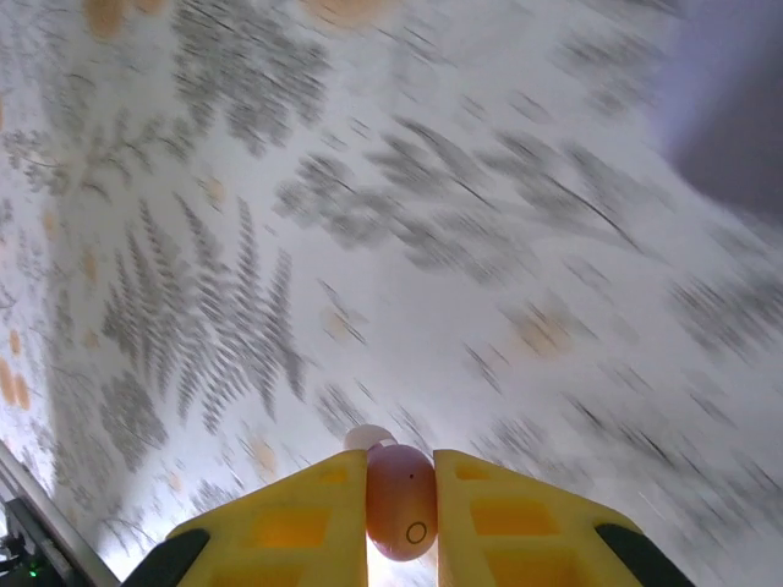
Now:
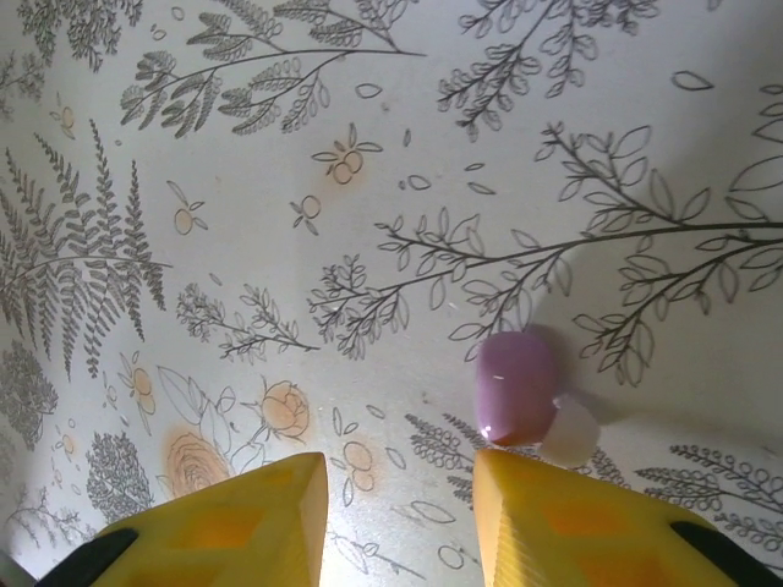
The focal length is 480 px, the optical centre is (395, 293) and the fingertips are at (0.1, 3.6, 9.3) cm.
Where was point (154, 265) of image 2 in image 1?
[296, 356]
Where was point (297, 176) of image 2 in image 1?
[482, 326]
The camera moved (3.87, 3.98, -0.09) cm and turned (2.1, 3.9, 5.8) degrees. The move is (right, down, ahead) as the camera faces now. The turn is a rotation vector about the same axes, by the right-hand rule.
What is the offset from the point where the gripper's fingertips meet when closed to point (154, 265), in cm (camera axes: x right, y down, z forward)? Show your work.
Match in image 1: (296, 356)
Lens distortion: small
Corrected for the turn = (296, 356) rotated by (-2.1, -3.9, -5.8) degrees = (269, 387)
Parallax in y = 387 − 265 = 122 px
Pixels from centre = 387 − 293 = 94 px
Depth = (focal length × move down − pixels from centre × move ahead) / parallax = (480 × 3.98 − 94 × (-0.09)) / 122 = (1910.4 − (-8.46)) / 122 = 1918.86 / 122 = 15.7 cm
Right of the camera = (x − centre x) × depth / focal length = (154 − 395) × 15.7 / 480 = -7.9 cm
Down from the camera = (y − centre y) × depth / focal length = (265 − 293) × 15.7 / 480 = -0.9 cm
From the fingertips = (right, down, depth) − fingertips = (-7.9, -0.9, 15.7) − (0.1, 3.6, 9.3) = (-8.0, -4.5, 6.4) cm
Between the fingers? no
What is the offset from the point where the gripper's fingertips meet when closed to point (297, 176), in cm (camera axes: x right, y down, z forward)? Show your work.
Match in image 1: (482, 326)
Lens distortion: small
Corrected for the turn = (482, 326) rotated by (-2.1, -3.9, -5.8) degrees = (453, 336)
Parallax in y = 336 − 176 = 160 px
Pixels from centre = 336 − 293 = 43 px
Depth = (focal length × move down − pixels from centre × move ahead) / parallax = (480 × 3.98 − 43 × (-0.09)) / 160 = (1910.4 − (-3.87)) / 160 = 1914.27 / 160 = 12.0 cm
Right of the camera = (x − centre x) × depth / focal length = (297 − 395) × 12.0 / 480 = -2.5 cm
Down from the camera = (y − centre y) × depth / focal length = (176 − 293) × 12.0 / 480 = -2.9 cm
From the fingertips = (right, down, depth) − fingertips = (-2.5, -2.9, 12.0) − (0.1, 3.6, 9.3) = (-2.6, -6.5, 2.7) cm
Between the fingers? no
